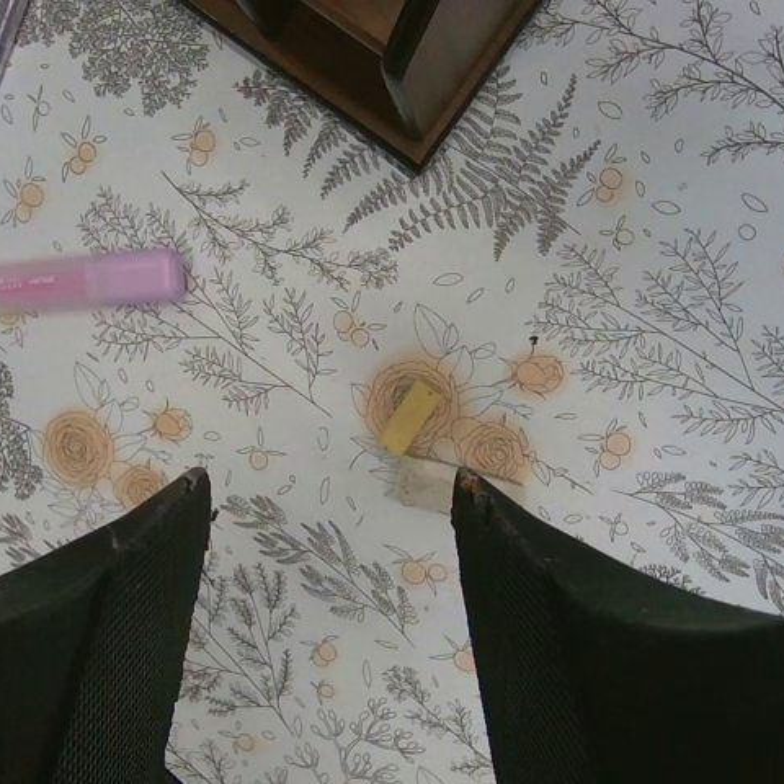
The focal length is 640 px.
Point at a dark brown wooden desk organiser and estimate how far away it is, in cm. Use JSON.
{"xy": [402, 66], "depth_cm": 18.6}
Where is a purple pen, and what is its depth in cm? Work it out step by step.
Location: (141, 276)
Opposite edges: (72, 261), (77, 308)
Apparent span = sqrt((77 - 72)^2 + (308 - 261)^2) = 47 px
Real span: about 2.2 cm
Distance from the camera = focal length * real span / apparent span = 640 * 2.2 / 47 = 30.0 cm
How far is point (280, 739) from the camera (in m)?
0.322
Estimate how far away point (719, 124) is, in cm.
24.8
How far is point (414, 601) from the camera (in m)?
0.298
